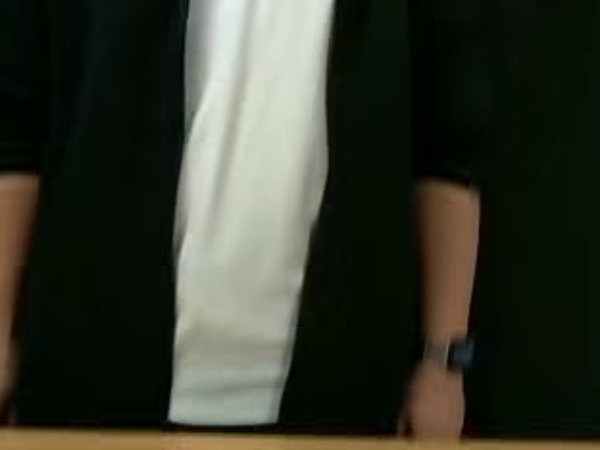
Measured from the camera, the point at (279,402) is 76.1 centimetres away.
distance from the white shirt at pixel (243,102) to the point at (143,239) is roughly 16.1 centimetres
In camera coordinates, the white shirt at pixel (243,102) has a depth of 69.9 centimetres.
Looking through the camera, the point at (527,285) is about 99.4 centimetres away.
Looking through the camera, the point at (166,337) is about 74.2 centimetres away.
